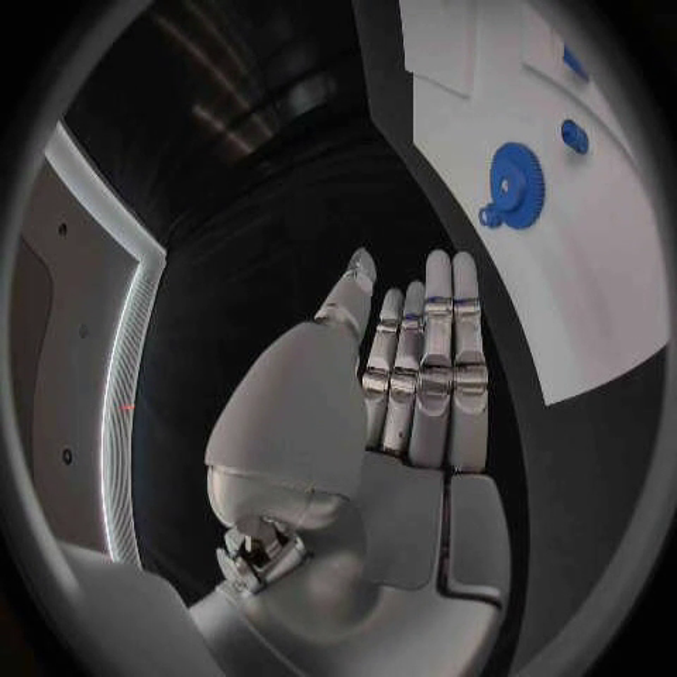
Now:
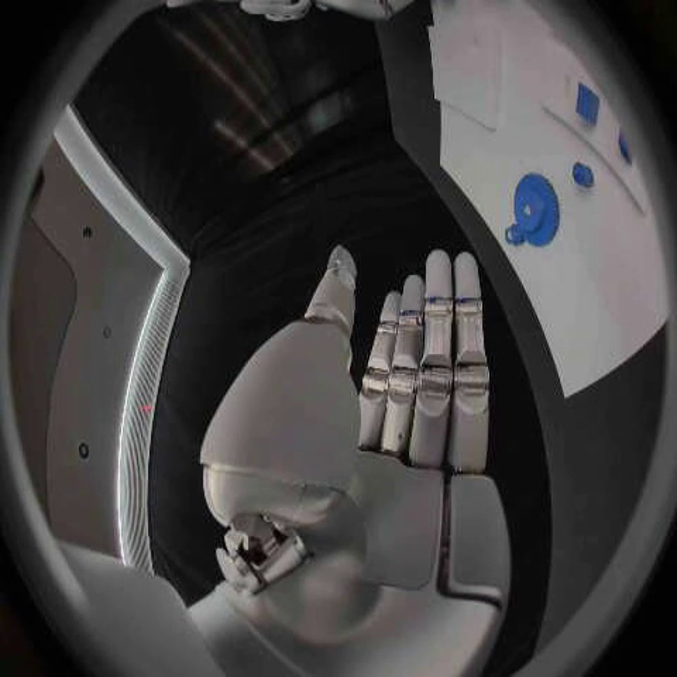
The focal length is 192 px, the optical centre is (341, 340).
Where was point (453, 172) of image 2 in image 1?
[427, 153]
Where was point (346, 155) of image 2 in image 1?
[325, 140]
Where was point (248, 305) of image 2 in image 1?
[224, 295]
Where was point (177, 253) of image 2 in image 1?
[152, 244]
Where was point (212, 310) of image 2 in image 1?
[188, 303]
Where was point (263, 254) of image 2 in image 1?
[239, 242]
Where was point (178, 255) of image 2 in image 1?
[154, 247]
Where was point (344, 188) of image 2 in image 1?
[322, 173]
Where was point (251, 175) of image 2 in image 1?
[228, 161]
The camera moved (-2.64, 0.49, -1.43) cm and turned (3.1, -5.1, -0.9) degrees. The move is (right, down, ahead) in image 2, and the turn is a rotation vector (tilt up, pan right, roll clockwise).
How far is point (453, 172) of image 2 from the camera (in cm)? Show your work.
Same point in image 1: (427, 153)
Lens distortion: too large to triangulate
Depth by eye ≈ 22.1 cm
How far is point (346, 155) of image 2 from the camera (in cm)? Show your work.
Same point in image 1: (325, 140)
Lens distortion: small
With the camera's turn undone = (325, 140) rotated by (-3.1, 5.1, 0.9) degrees = (345, 161)
Disparity in y = 161 - 155 = 6 px, too small to triangulate
Depth by eye ≈ 94.8 cm
